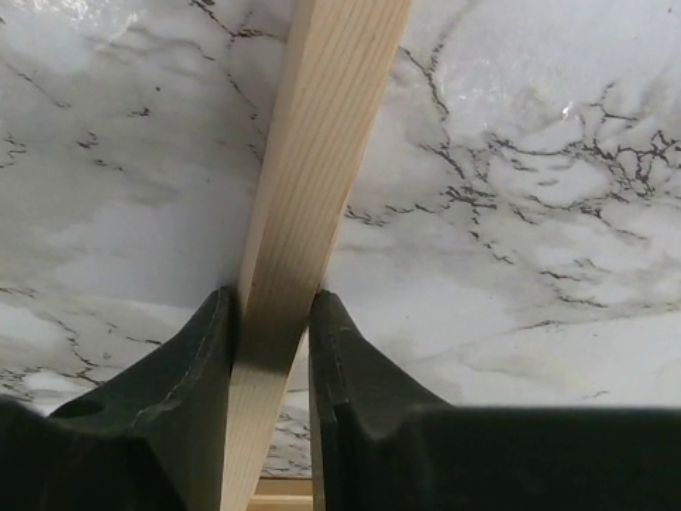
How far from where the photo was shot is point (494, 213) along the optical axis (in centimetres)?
14.3

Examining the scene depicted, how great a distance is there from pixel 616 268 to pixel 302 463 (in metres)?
0.128

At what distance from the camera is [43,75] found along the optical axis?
104 millimetres

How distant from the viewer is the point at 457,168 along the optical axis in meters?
0.133

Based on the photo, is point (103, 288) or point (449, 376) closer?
point (103, 288)

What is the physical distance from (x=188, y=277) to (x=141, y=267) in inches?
0.48

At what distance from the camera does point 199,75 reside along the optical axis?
109 millimetres

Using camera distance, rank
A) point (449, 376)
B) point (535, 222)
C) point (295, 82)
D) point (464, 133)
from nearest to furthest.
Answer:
point (295, 82) < point (464, 133) < point (535, 222) < point (449, 376)

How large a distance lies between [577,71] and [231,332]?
9.7 cm

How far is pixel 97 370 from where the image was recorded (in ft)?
0.530

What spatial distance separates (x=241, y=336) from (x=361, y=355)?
4.7 centimetres

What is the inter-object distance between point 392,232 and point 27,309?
99 millimetres

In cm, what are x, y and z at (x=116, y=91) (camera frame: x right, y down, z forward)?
(-4.6, -3.3, 10.8)

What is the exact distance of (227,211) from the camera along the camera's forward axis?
0.131 meters

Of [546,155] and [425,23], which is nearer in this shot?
[425,23]

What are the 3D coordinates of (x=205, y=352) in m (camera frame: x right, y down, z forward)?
(-0.024, 0.017, 0.098)

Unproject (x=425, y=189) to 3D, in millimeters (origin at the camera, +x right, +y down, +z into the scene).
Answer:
(20, -16, 136)

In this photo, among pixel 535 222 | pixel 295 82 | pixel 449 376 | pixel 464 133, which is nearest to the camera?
pixel 295 82

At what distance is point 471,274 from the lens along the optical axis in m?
0.156

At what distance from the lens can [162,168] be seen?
12.1cm

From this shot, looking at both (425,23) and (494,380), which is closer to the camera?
(425,23)

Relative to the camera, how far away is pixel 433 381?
0.614 ft

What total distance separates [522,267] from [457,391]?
56 mm
